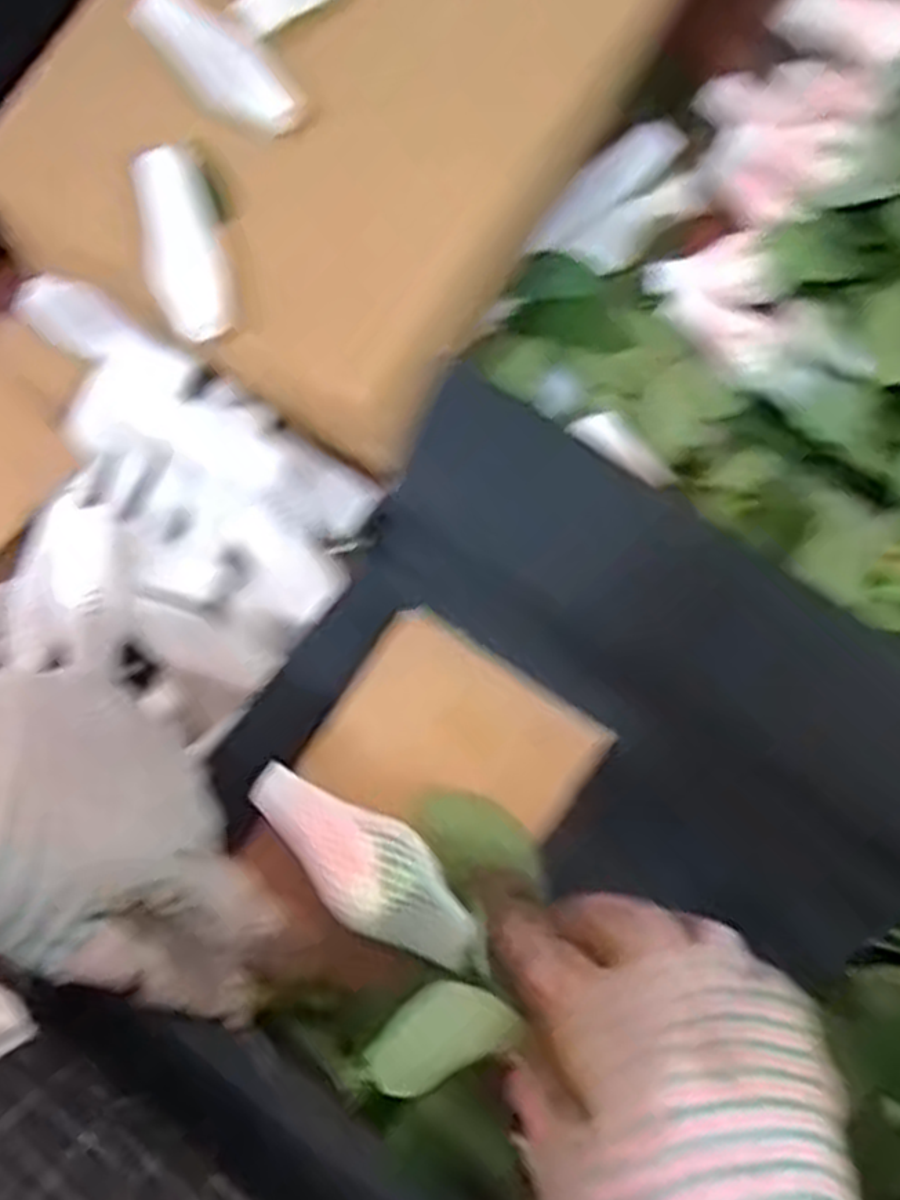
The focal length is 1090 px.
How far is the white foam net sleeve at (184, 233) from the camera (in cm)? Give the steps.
Opposite edges: (167, 144), (202, 346)
Actual size ≈ 8.8 cm
Apparent size = √((202 - 167)² + (346 - 144)²) = 205 px
Distance from the camera = focal length × actual size / apparent size = 1090 × 8.8 / 205 = 46.8 cm
